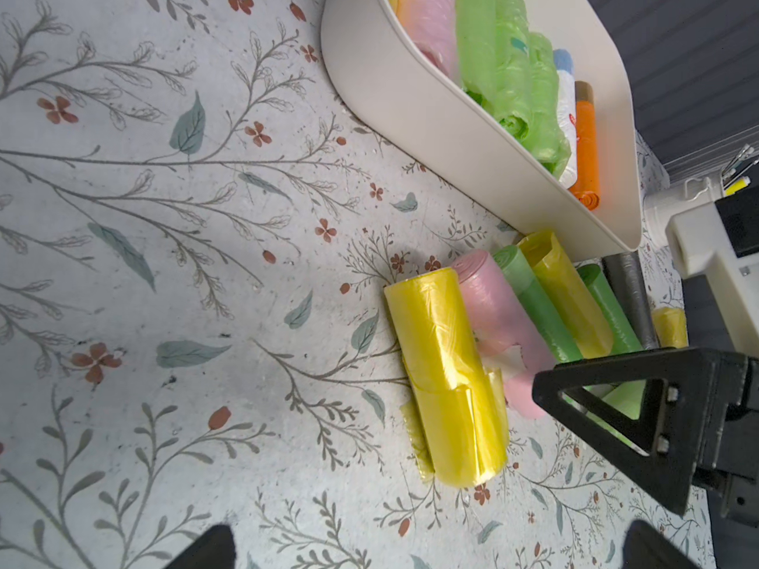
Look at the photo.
> To be horizontally centred in the wrist-camera photo, does the pink roll seen at column 502, row 324 need to move right or left?
[a] left [b] right
[a] left
> For the green roll seen at column 513, row 62 and the yellow roll seen at column 459, row 392, which is farther from the gripper's fingertips?
[a] the green roll [b] the yellow roll
[a] the green roll
> Looking at the frame, which way is the green roll seen at column 513, row 62 from the pink roll seen at column 502, row 324, up or down?
[a] down [b] up
[b] up
> If the camera-carrying gripper advances 0.087 meters, do the fingertips travel past the point even with the pink roll seen at column 502, row 324?
[a] No [b] Yes
[a] No
